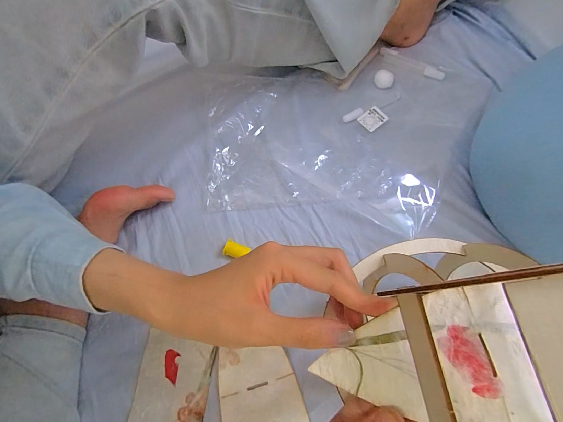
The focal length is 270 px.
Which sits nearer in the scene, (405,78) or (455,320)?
(455,320)

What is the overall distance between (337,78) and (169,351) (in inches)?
17.45

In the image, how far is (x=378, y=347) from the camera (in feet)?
0.575

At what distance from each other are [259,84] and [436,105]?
0.277 metres

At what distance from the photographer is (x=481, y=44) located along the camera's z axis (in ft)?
1.462

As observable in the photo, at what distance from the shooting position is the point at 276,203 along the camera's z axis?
372mm

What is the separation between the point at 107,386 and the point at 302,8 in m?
0.502

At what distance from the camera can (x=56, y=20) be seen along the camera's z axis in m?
0.223

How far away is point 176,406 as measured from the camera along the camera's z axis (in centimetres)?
28.8

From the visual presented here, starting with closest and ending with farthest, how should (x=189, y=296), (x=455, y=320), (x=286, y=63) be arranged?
(x=455, y=320) → (x=189, y=296) → (x=286, y=63)

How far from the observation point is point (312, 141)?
40.8 centimetres

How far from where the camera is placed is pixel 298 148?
0.400 meters

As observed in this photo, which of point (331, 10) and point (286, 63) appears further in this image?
point (286, 63)

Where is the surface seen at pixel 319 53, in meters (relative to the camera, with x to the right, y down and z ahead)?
(0.055, -0.230, 0.402)

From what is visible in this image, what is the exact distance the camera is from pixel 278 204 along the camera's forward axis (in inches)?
14.64

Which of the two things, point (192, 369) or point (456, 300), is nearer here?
point (456, 300)

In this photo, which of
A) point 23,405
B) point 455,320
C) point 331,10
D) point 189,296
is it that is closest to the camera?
point 455,320

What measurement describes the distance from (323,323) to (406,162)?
296mm

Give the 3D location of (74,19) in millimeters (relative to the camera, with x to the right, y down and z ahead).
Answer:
(-171, -159, 227)

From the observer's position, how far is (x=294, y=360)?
0.970 feet

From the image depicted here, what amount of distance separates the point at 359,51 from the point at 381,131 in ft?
0.402

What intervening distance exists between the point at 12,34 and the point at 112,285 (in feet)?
0.706

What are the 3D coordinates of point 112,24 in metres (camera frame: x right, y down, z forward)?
(-0.147, -0.162, 0.239)
